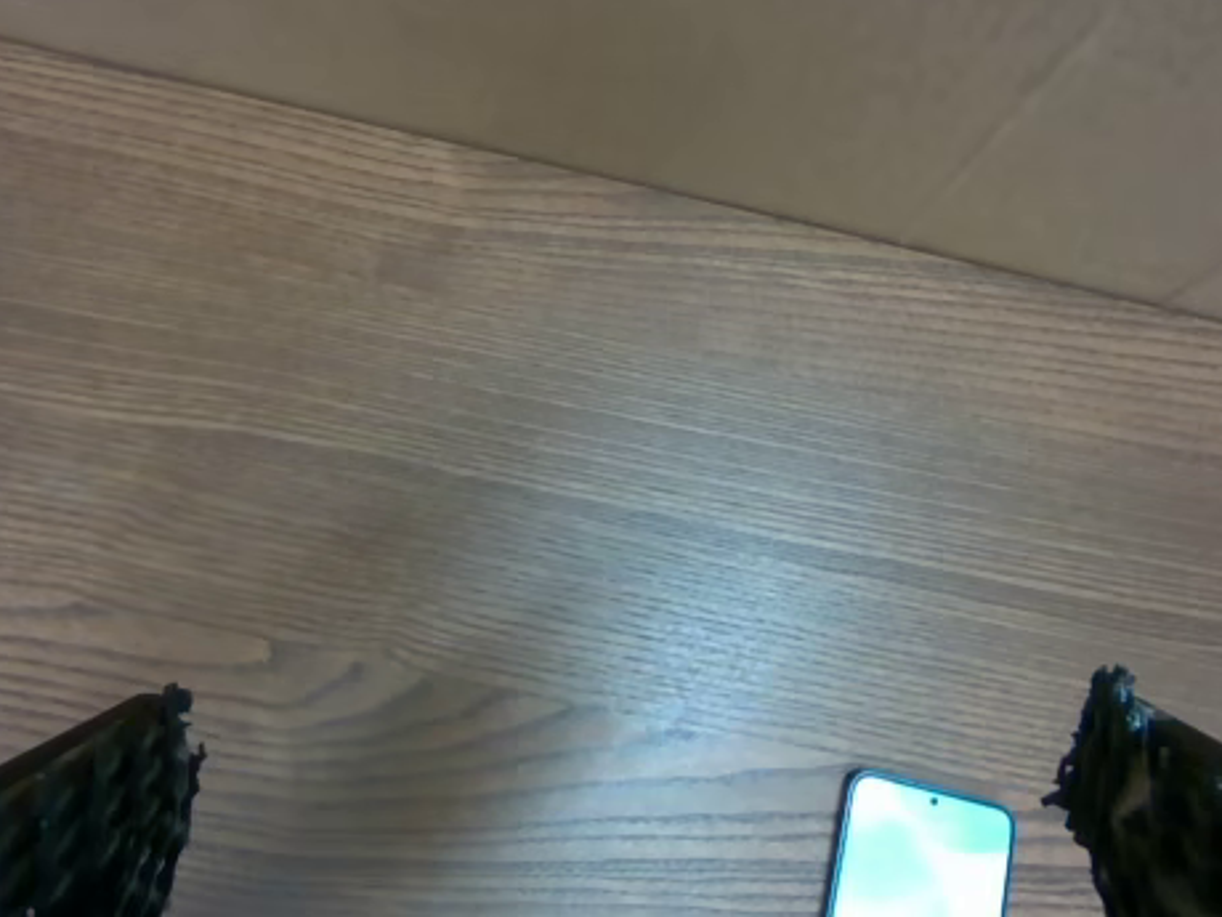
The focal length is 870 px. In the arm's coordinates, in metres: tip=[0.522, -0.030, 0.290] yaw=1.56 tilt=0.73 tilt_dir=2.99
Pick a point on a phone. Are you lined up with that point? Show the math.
Phone: pixel (925, 838)
Going straight down, the gripper lands at: (518, 690)
Gap right in the image ≈ 0.178 m
Gap up in the image ≈ -0.061 m
Image right, in the arm's axes = (cos(yaw), sin(yaw)) = (cos(1.56), sin(1.56)) = (0.011, 1.000)
Image up, in the arm's axes = (-sin(yaw), cos(yaw)) = (-1.000, 0.011)
Move = gap right × image right + gap up × image up = 0.178 × (0.011, 1.000) + (-0.061) × (-1.000, 0.011) = (0.063, 0.177) m
Goal = tip + move = (0.522, -0.030) + (0.063, 0.177) = (0.585, 0.147) m
Length of the move = √(0.063² + 0.177²) = 0.188 m
Lined up (within 0.02 m)? 0.188 ≥ 0.02, so no
